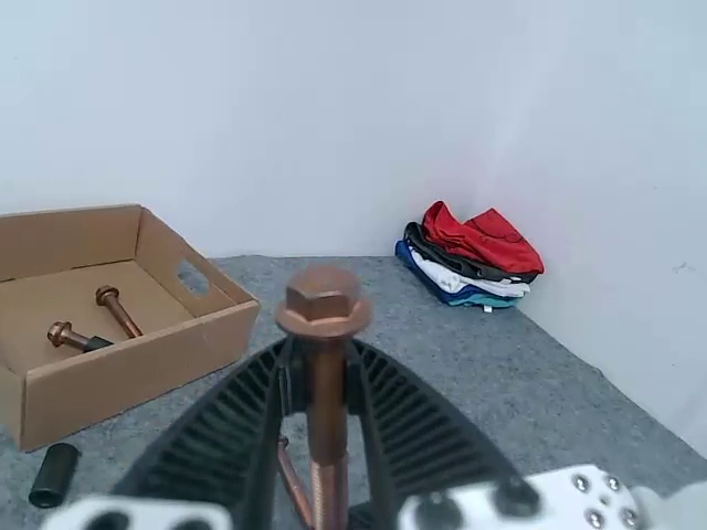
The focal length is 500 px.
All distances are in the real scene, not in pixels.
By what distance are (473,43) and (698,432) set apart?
1.876ft

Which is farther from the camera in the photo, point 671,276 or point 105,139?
point 671,276

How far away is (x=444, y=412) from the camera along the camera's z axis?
94 millimetres

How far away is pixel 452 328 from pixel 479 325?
0.197 ft

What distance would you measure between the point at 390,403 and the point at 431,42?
0.626 meters

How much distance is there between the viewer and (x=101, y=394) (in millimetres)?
345

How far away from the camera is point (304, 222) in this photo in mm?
671

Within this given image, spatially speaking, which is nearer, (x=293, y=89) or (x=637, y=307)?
(x=293, y=89)

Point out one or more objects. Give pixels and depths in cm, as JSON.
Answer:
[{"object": "copper bolt", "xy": [323, 364], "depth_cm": 11.5}]

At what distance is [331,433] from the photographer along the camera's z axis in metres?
0.124

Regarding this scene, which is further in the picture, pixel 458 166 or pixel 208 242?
pixel 458 166

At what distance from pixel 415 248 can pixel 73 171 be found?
18.27 inches

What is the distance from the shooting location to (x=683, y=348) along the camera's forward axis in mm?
623

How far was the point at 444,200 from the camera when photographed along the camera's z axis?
0.808 metres

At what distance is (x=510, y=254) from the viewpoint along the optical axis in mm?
760

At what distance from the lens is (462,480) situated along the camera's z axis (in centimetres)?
7.9

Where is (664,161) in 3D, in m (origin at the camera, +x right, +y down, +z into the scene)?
(0.392, -0.130, 0.628)

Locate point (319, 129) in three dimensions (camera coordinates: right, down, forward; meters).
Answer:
(-0.040, -0.166, 0.610)
